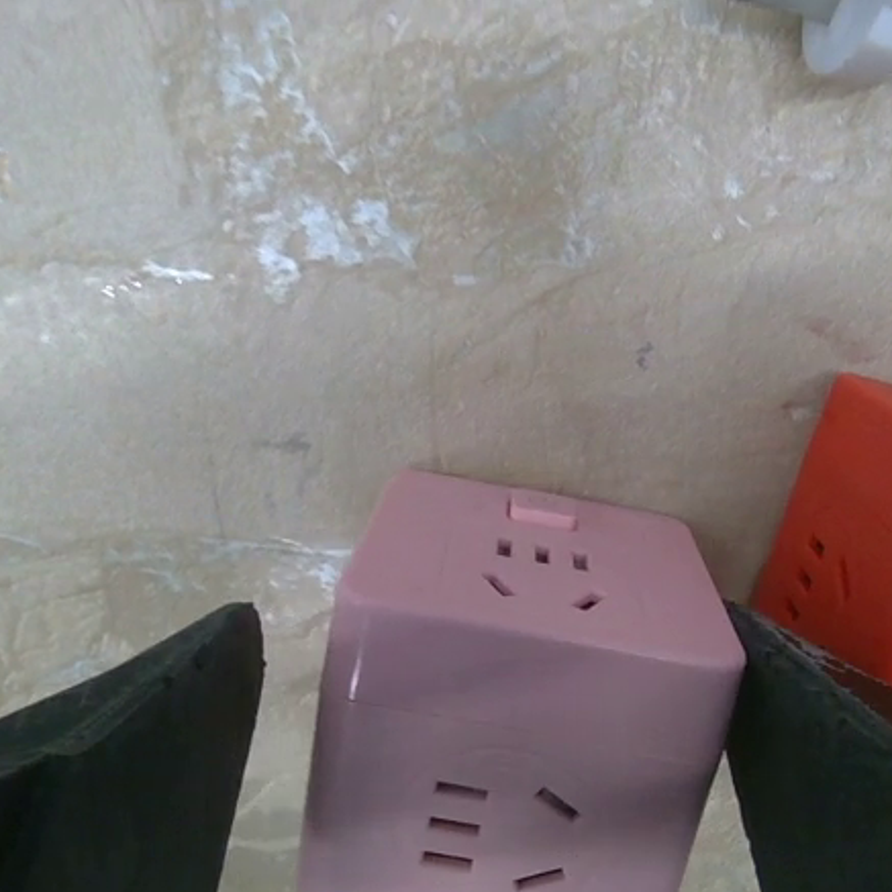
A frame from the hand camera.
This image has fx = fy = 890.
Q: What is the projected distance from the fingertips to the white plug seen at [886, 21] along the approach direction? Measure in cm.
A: About 4.7 centimeters along the axis.
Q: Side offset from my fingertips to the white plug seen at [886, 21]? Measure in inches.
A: 2.2 inches to the right or so.
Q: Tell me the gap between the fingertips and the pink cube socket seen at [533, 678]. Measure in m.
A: I'd put it at 0.029 meters.
